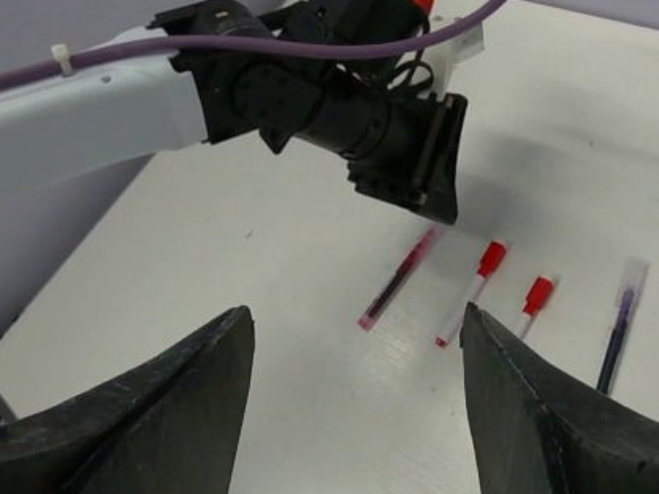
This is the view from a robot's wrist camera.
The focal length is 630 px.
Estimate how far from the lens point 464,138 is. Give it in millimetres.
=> 628 millimetres
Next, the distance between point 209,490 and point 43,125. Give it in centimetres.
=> 27.6 centimetres
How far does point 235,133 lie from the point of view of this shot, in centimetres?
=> 38.4 centimetres
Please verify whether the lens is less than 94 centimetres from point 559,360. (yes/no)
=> yes
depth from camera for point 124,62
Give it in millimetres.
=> 347 millimetres
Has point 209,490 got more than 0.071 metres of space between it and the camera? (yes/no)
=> yes
